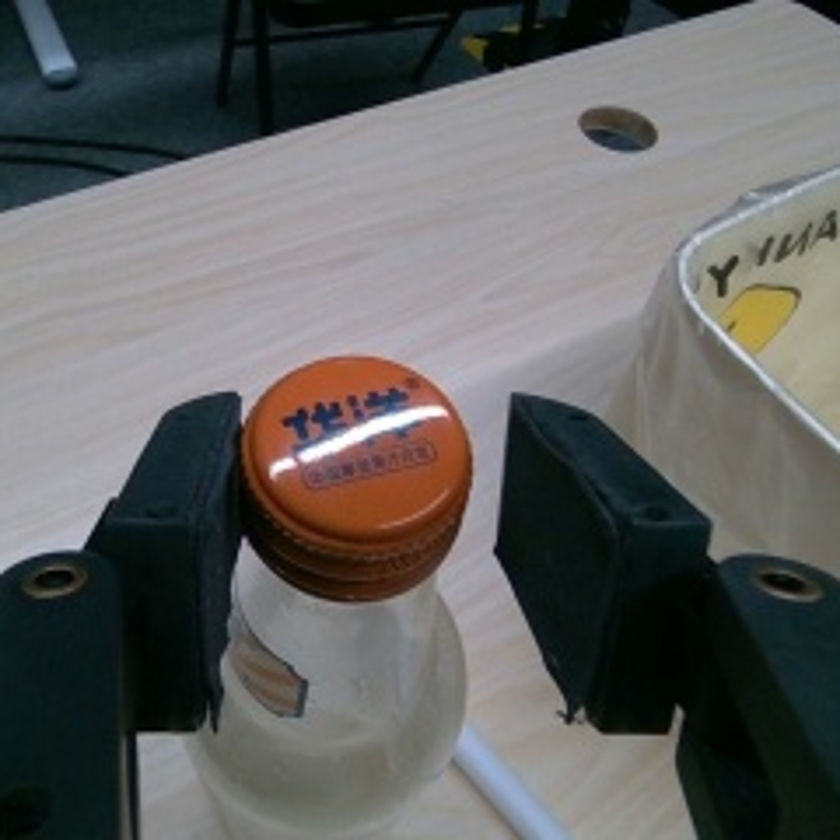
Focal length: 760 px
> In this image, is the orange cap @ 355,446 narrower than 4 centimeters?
yes
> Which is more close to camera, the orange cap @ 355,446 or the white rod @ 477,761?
The orange cap is closer.
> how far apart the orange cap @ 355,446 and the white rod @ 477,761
Close to 21.0 centimeters.
